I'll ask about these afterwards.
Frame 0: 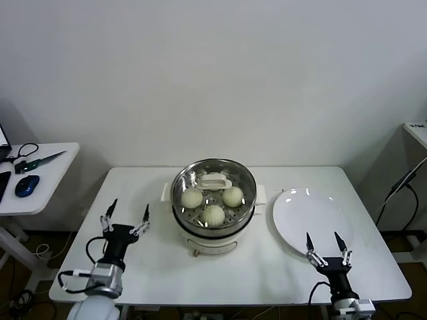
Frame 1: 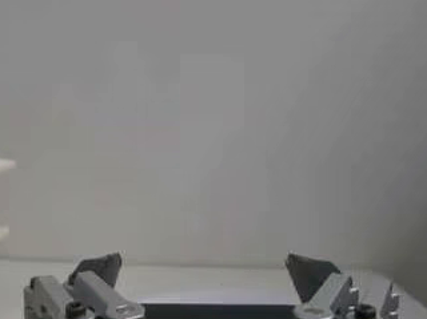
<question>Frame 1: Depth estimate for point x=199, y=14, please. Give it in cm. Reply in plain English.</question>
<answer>Judging by eye, point x=199, y=14 is 64.3 cm from the camera.</answer>
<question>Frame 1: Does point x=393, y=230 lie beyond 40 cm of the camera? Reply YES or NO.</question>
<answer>YES.</answer>
